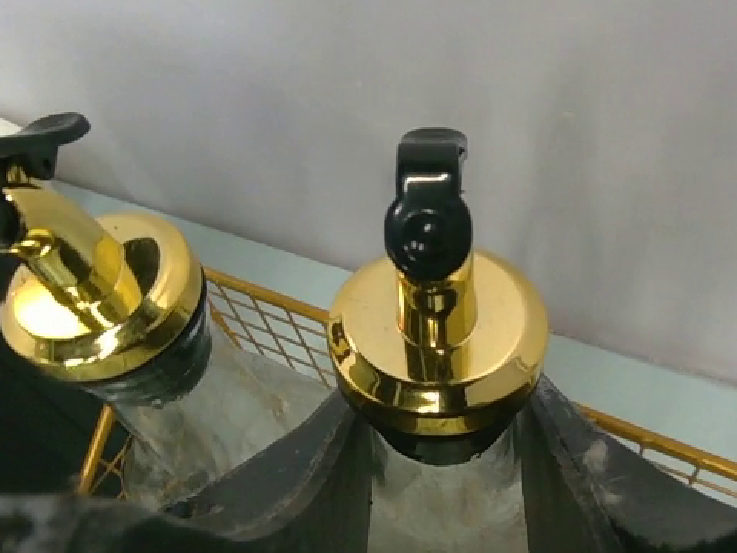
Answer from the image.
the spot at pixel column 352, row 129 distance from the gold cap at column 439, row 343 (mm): 315
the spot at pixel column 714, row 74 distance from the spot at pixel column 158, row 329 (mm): 243
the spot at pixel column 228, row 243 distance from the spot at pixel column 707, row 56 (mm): 399
